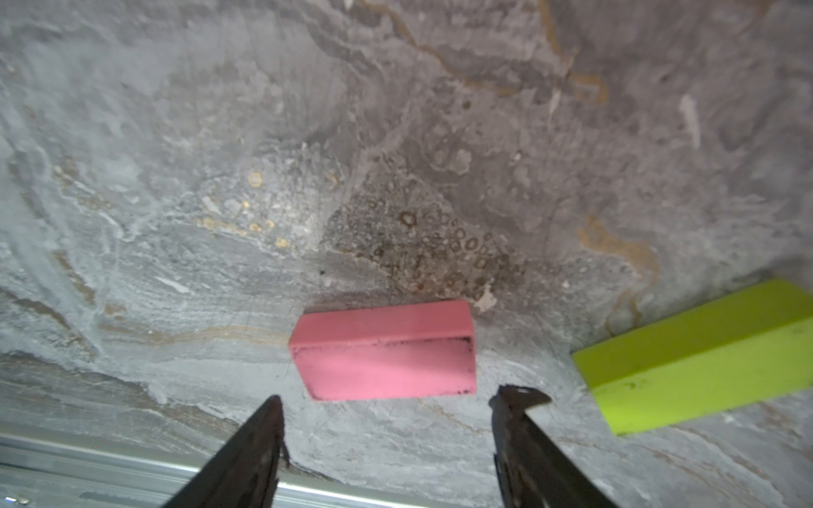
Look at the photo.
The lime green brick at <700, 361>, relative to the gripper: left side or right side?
right
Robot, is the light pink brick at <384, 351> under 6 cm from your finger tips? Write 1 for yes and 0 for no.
1
